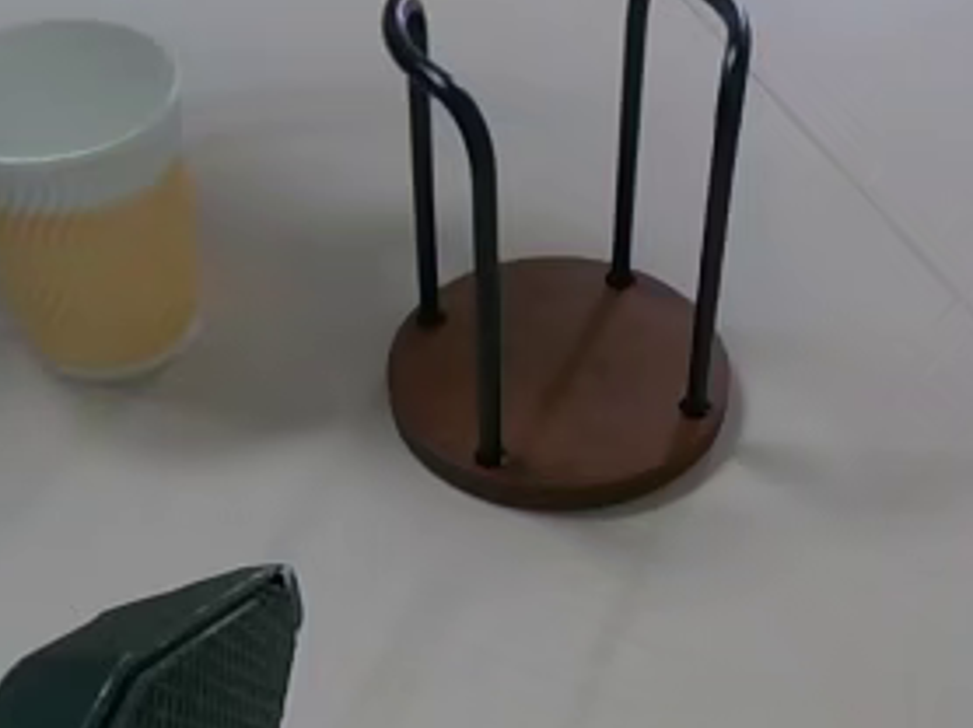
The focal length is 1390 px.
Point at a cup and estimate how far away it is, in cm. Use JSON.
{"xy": [47, 124], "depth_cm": 40.3}
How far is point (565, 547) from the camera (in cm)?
38.3
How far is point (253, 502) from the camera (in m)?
0.386
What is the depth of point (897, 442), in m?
0.420
